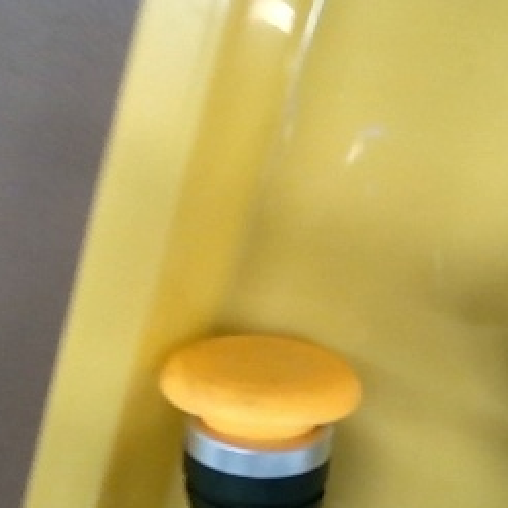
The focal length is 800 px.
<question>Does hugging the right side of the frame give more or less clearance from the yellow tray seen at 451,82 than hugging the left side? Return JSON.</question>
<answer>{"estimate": "less"}</answer>
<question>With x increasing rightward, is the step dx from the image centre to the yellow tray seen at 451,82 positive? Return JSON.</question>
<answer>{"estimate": "yes"}</answer>
